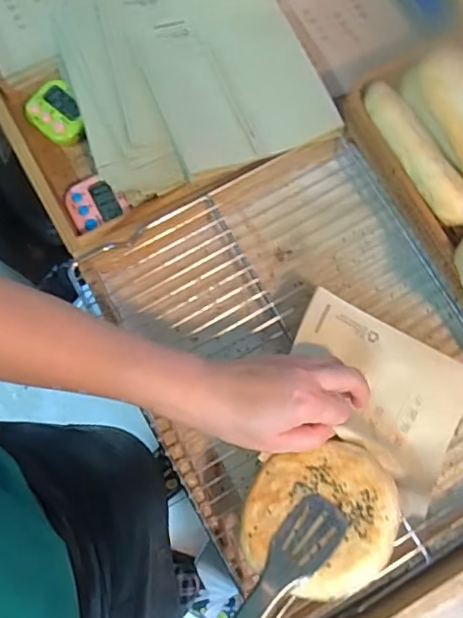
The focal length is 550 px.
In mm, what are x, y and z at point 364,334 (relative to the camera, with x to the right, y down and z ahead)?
(125, 25, 496)

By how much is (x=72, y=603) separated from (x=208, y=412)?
14.5 cm

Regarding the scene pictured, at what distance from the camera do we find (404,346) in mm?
493

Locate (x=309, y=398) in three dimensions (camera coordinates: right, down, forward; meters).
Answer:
(0.059, 0.067, 0.399)

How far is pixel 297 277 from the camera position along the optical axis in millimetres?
580

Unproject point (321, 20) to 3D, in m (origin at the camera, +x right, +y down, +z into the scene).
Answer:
(0.106, -0.324, 0.637)

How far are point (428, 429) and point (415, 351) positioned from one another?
0.072 m

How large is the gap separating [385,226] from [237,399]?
251 millimetres

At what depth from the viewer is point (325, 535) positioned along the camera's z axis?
391 millimetres

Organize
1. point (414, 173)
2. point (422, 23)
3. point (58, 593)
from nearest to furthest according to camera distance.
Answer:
point (58, 593) < point (414, 173) < point (422, 23)

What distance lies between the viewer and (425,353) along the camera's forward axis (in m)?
0.492

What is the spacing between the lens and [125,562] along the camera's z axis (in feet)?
2.055

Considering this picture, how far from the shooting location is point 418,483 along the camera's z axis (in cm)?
45.5

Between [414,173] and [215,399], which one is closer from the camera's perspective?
[215,399]

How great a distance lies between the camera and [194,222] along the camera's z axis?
0.554 metres

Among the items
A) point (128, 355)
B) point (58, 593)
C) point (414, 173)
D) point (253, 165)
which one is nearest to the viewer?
point (58, 593)

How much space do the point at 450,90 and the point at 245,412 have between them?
33.5cm

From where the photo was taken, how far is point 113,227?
560mm

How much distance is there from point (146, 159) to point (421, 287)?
0.961 feet

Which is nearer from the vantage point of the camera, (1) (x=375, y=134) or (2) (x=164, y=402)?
(2) (x=164, y=402)

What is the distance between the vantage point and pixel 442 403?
18.86 inches

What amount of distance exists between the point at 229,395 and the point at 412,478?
0.610 ft

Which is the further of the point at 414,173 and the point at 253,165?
the point at 253,165
